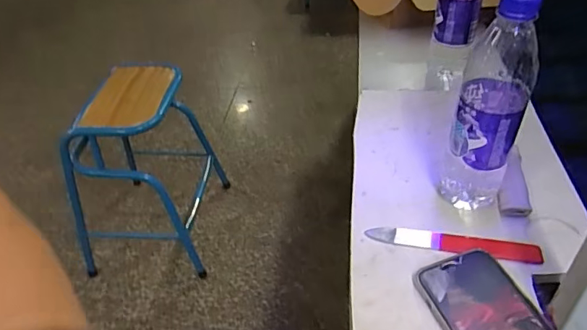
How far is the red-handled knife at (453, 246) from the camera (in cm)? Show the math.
Opposite edges: (365, 231), (542, 255)
True size across the view: about 18.2 cm
Size in pixels = sqrt((542 - 365)^2 + (255 - 231)^2) = 179 px
Focal length: about 470 px
Depth = focal length * true size / size in pixels = 470 * 18.2 / 179 = 47.8 cm
